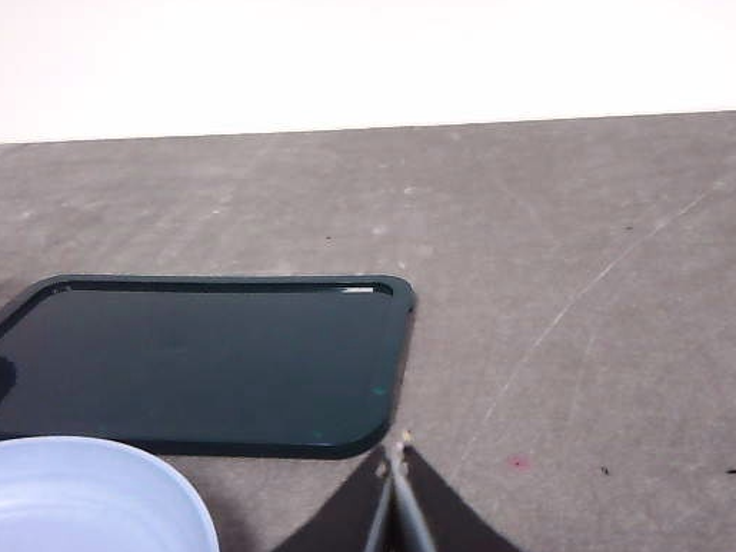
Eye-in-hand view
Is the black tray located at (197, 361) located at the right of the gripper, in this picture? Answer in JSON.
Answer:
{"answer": false}
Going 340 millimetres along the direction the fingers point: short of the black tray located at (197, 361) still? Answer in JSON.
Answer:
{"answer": false}
